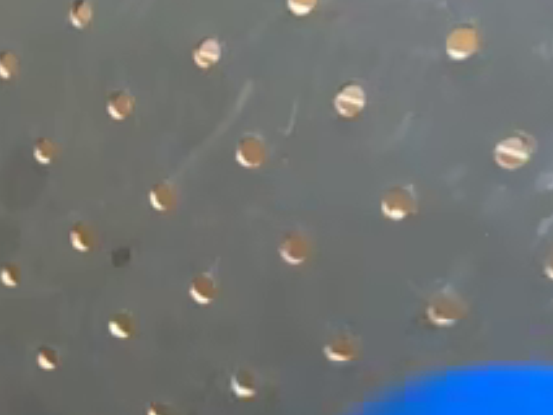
Tell me the distance from the viewpoint to point (86, 110). A rough figure will do. Tell me briefly. -> Its depth is about 164 mm.
So which is further, point (32, 367) or point (523, 198)? Tell me briefly. -> Point (32, 367), I'd say.
Depth estimate for point (110, 167), please. A rough figure will do. Tell me briefly. -> I'd estimate 164 mm.
Point (159, 268) is how far from the camera? A rough figure will do. Tell me briefly. -> The depth is 163 mm.
does point (79, 175) exceed 270 mm in distance from the camera -> No
Could you tell me how far apart point (523, 198) and point (32, 367) really are? A rough figure will do. Tell me briefly. -> Best guess: 99 mm.
How far back from the lens is point (486, 1)? A rough figure will do. Tell me briefly. -> I'd say 145 mm.
